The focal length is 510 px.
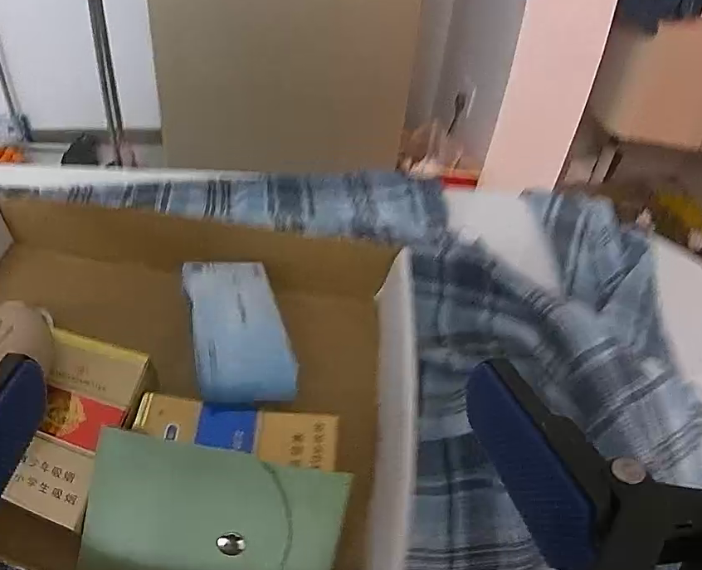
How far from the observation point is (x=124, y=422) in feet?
0.636

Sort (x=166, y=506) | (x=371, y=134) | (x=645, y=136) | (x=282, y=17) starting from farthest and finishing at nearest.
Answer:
(x=645, y=136), (x=371, y=134), (x=282, y=17), (x=166, y=506)

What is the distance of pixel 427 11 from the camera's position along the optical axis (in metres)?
1.333

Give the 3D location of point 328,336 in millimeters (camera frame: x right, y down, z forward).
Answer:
(-11, 27, 264)

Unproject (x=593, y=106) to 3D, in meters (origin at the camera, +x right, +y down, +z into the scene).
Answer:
(0.684, -0.450, 1.223)

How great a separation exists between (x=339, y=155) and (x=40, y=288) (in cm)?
89.0

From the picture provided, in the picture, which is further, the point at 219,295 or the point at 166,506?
the point at 219,295

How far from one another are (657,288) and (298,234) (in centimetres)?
26.7

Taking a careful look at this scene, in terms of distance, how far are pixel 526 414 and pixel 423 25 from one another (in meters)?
1.503

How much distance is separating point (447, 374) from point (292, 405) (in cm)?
8.0

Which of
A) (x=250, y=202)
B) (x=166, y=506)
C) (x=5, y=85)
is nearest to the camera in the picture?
(x=166, y=506)

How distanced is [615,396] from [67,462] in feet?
0.773

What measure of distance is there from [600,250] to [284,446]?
0.247 metres

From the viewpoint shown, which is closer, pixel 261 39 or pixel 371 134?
pixel 261 39

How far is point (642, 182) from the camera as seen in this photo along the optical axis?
182.0 centimetres

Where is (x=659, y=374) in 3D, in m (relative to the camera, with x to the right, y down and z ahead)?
(0.168, 0.053, 0.236)

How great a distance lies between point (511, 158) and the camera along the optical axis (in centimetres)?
123.6

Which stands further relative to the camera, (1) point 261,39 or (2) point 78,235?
(1) point 261,39

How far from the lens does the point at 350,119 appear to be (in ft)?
3.314

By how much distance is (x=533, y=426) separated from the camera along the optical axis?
0.294 ft

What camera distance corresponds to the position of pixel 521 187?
130.9 cm

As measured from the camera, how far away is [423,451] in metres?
0.230

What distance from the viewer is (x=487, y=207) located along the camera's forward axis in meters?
0.368
